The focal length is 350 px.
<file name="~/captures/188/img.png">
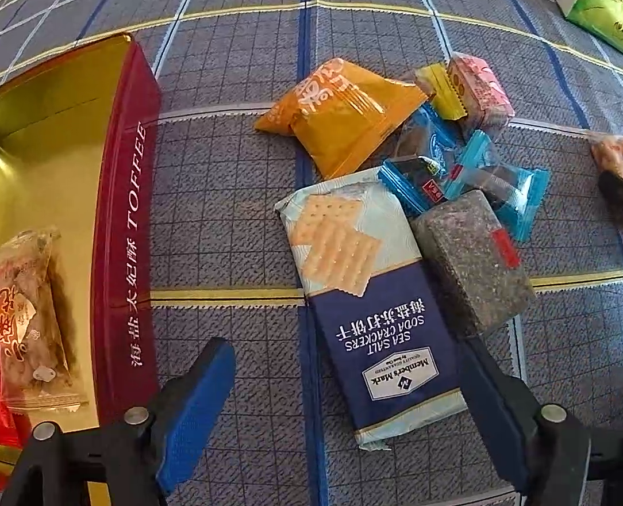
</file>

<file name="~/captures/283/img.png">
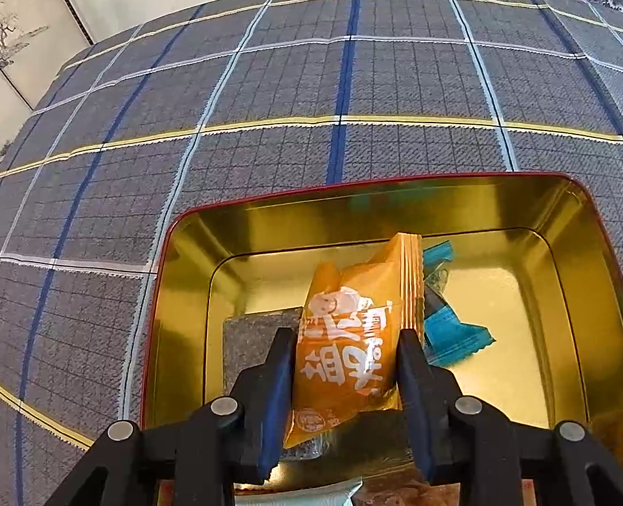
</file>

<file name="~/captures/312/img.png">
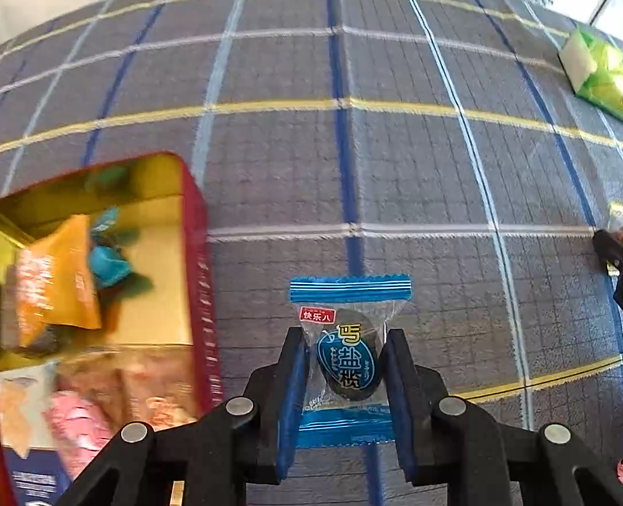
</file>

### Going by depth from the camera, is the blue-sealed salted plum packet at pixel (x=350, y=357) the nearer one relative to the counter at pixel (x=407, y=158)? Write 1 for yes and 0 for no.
1

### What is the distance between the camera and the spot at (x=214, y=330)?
0.191 meters.

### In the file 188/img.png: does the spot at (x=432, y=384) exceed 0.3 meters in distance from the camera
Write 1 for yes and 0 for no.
0

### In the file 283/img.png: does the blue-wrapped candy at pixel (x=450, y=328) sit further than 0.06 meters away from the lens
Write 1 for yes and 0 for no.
1

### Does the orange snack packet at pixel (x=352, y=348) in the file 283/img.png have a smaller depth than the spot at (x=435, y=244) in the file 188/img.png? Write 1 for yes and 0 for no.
1

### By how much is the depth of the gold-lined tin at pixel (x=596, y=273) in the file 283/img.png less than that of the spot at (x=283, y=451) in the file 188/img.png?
0.033 meters.

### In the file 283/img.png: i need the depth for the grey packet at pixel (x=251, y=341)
0.133 meters.

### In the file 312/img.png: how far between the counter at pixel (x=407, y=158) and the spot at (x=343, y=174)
0.050 meters.

